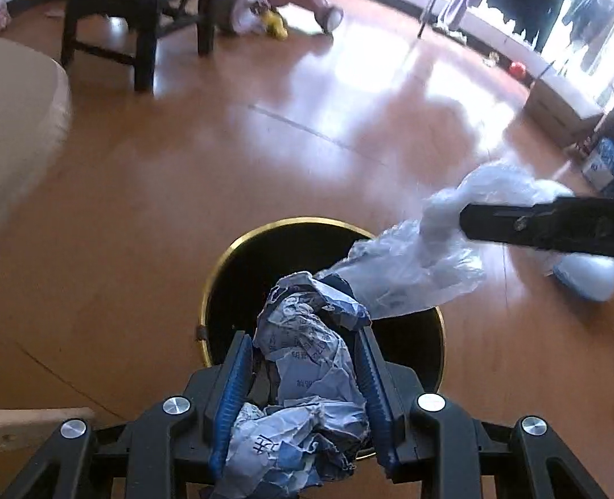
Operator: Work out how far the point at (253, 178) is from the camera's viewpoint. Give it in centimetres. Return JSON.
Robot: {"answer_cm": 74.2}
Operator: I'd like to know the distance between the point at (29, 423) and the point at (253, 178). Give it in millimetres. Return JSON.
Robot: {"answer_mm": 624}
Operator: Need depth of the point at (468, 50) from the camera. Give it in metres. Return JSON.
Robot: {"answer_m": 2.228}
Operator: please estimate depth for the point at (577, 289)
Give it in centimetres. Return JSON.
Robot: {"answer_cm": 86.3}
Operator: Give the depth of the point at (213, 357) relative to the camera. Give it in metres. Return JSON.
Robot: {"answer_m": 0.268}
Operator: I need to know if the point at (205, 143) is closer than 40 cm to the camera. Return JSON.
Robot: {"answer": false}
